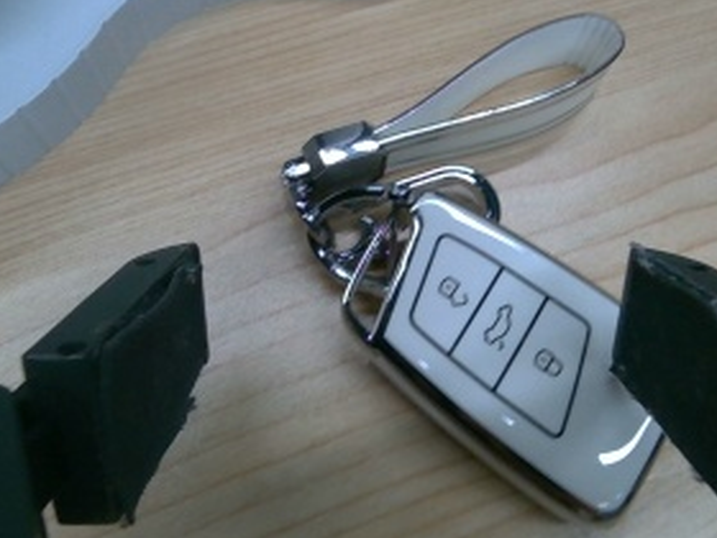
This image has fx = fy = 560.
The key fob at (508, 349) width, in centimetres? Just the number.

3.7

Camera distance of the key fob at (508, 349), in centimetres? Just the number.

10.4

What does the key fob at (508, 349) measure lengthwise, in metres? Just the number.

0.053

